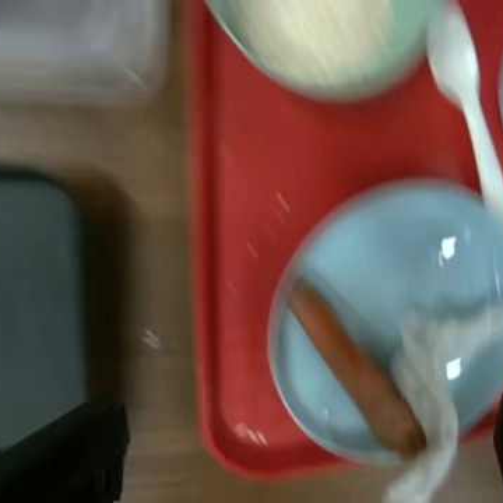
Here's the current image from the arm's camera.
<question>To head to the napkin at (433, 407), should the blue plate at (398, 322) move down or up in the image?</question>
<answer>down</answer>
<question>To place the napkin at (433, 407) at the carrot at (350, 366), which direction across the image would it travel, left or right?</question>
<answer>left</answer>
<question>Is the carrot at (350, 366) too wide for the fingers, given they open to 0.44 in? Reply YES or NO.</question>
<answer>YES.</answer>
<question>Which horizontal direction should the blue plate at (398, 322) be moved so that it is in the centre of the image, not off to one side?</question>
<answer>left</answer>
